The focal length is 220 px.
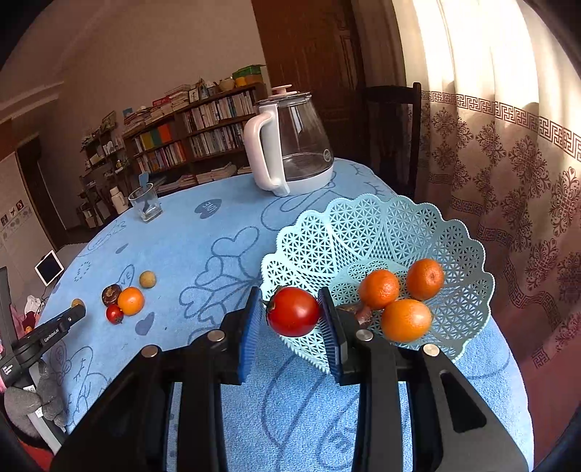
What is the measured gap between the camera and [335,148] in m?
1.88

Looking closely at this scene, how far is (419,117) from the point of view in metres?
0.81

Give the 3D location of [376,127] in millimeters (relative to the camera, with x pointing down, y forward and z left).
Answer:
(-631, 1091, -505)

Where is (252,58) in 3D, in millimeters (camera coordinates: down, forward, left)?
(-1534, 1438, 308)

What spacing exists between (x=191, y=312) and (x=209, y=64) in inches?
82.66

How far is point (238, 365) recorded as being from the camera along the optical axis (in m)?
0.07

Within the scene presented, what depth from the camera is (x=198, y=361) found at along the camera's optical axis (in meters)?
0.06

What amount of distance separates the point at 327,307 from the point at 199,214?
0.40 m

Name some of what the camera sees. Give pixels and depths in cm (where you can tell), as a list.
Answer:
- patterned curtain (508,145)
- white handle (258,154): 33.1 cm
- light blue lattice basket (363,225): 26.3 cm
- chair (392,138): 103.6 cm
- red tomato (293,311): 11.0 cm

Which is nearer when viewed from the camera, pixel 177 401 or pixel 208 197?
pixel 177 401

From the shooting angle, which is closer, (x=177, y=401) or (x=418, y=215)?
(x=177, y=401)

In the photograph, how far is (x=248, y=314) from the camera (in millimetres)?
93

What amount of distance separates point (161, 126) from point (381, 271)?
237.6 centimetres

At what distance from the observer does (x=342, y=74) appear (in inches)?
58.19

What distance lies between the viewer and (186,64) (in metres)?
1.42

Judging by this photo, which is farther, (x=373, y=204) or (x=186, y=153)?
(x=186, y=153)

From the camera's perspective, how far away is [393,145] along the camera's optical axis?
41.57 inches

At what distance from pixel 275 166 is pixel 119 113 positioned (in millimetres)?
2756
